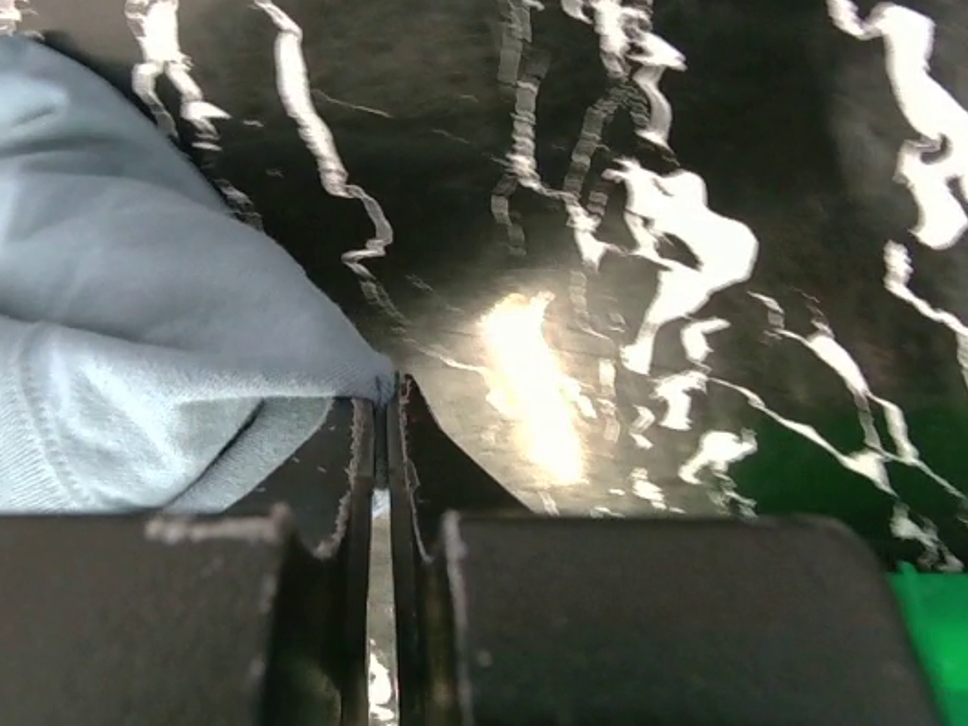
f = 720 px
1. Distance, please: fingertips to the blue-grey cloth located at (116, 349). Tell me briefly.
0.065 metres away.
